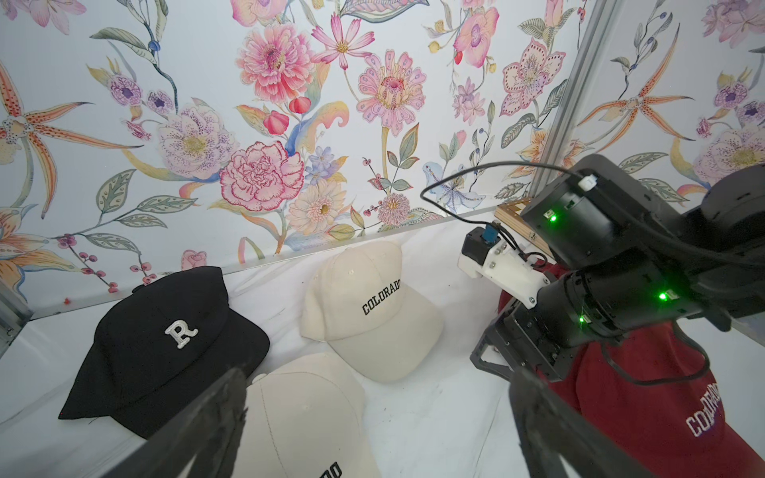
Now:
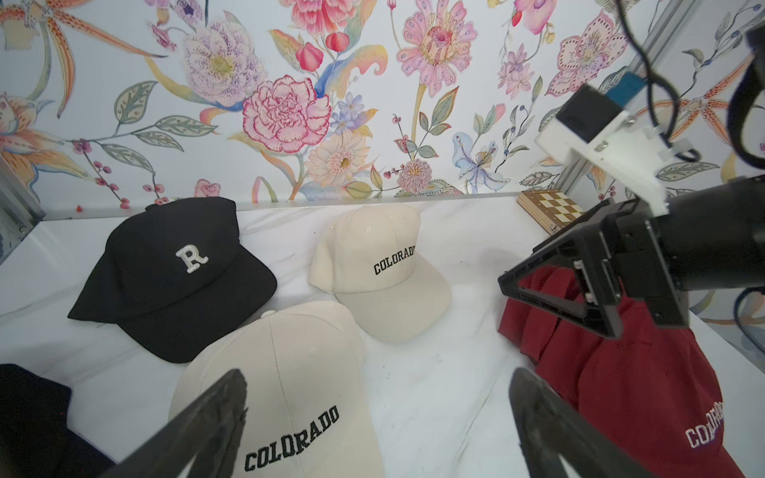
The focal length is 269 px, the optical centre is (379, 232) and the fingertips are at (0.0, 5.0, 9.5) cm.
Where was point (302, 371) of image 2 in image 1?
[296, 430]
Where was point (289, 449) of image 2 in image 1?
out of view
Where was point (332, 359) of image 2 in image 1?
[326, 413]
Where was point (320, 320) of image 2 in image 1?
[311, 375]
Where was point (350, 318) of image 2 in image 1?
[342, 365]
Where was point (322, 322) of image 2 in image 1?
[313, 376]
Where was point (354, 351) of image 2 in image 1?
[349, 401]
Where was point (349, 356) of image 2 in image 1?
[345, 407]
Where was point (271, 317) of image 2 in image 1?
[262, 380]
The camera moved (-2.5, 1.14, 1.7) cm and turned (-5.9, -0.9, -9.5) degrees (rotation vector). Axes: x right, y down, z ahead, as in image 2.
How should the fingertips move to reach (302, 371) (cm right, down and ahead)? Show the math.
In image 1: (296, 430)
Lens distortion: small, but non-square pixels can throw off triangulation
Depth ~ 23.6 cm
Right of the camera ~ -6.8 cm
Down from the camera ~ 11.4 cm
Offset = (right, down, depth) - fingertips = (-6.8, 11.4, 23.6) - (0.0, 5.0, 9.5) = (-6.8, 6.4, 14.1) cm
If I closed now, would that point be between the fingertips? no
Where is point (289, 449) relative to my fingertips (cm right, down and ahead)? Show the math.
In image 1: out of view, so can't triangulate
Depth ~ 22.9 cm
Right of the camera ~ -7.7 cm
Down from the camera ~ 17.3 cm
Offset = (right, down, depth) - fingertips = (-7.7, 17.3, 22.9) - (0.0, 5.0, 9.5) = (-7.7, 12.3, 13.4) cm
If I closed now, would that point be between the fingertips? no
